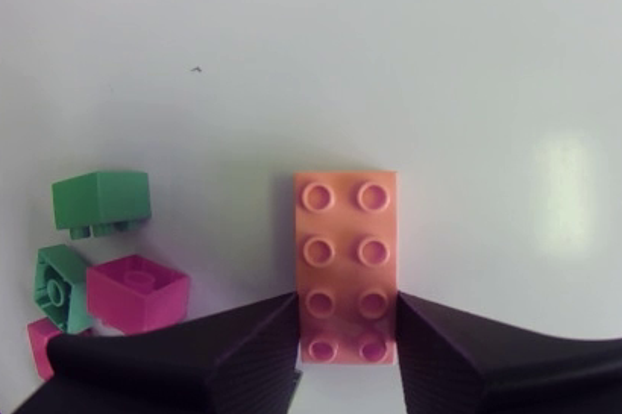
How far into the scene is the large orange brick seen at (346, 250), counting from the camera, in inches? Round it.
4
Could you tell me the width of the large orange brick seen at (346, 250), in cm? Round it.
3
